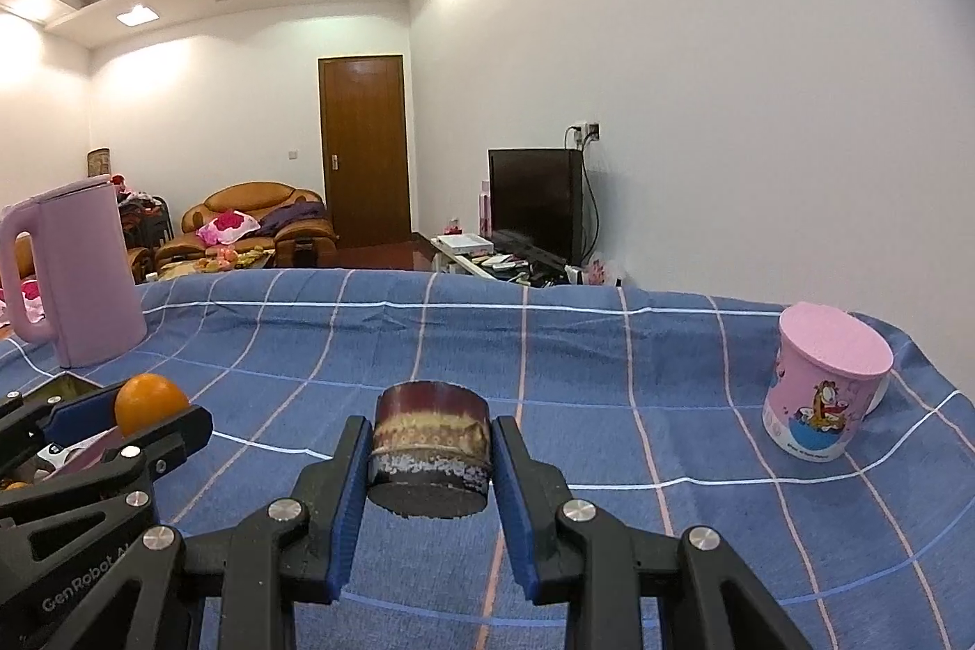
**Question:** Name the side of the purple stub where the pink kettle isn't, left or right.
**Answer:** right

**Question:** Sweeping the purple stub away from the pink kettle means moving it which way in the image, left or right?
**Answer:** right

**Question:** If x were measured leftward from the right edge, which of the blue checked cloth at pixel [640, 392] and the image centre would have the higher x, the centre or the object?
**Answer:** the centre

